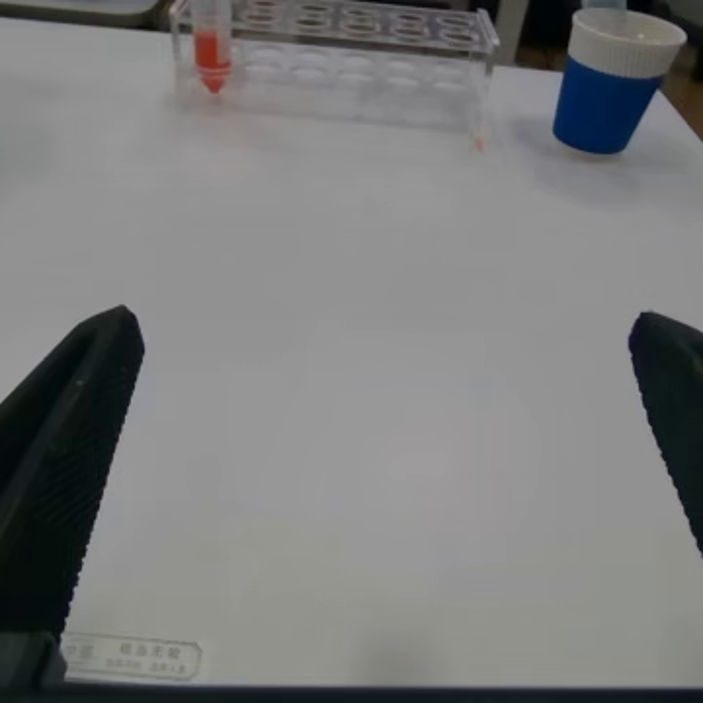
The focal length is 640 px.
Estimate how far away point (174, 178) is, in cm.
43.0
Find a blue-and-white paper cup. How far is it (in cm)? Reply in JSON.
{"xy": [623, 41], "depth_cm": 42.3}
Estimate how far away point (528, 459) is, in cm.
28.4
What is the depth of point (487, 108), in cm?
54.7
